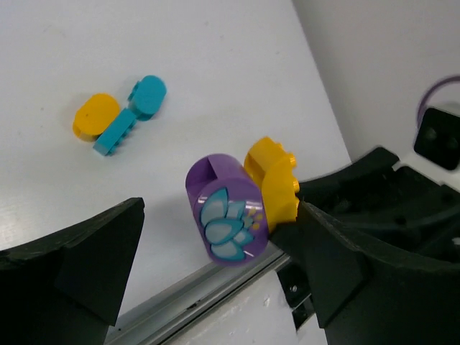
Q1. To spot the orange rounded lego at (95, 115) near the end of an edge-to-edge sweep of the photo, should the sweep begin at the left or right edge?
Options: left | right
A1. right

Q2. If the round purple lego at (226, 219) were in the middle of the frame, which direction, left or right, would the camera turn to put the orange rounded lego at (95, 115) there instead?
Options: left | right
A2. left

